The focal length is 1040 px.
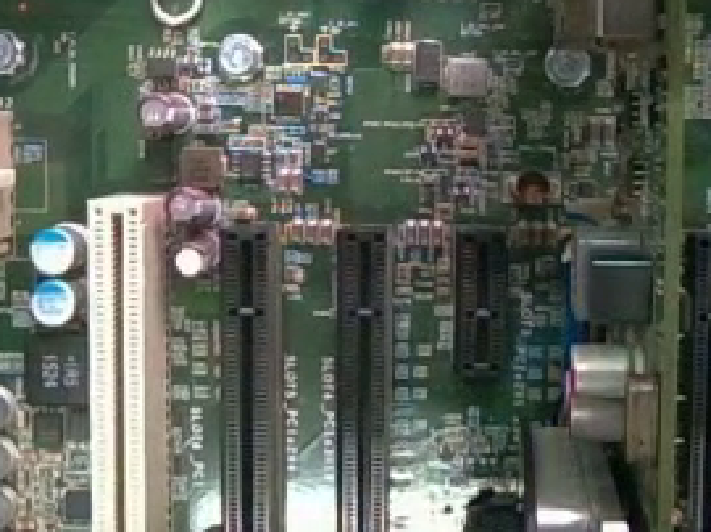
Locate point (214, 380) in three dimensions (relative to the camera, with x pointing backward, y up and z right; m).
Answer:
(-0.195, -0.021, -0.025)

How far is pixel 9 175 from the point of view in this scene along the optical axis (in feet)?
0.62

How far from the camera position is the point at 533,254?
7.36 inches

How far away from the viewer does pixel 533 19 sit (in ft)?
0.60

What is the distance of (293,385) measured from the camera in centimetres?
19.4

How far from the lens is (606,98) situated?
0.600ft

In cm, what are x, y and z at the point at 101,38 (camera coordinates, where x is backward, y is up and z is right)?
(-19.0, 4.0, -4.4)

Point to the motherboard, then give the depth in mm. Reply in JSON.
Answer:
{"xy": [412, 138], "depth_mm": 187}

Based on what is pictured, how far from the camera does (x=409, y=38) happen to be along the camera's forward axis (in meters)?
0.18

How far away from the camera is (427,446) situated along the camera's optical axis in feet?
0.63

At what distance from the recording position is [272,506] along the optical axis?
0.641 feet

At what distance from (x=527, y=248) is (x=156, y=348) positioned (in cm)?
6.8

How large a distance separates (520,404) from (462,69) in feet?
0.20

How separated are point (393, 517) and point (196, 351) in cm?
4.7

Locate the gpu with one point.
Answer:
[667, 335]

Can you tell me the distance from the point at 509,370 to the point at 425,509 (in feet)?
0.10
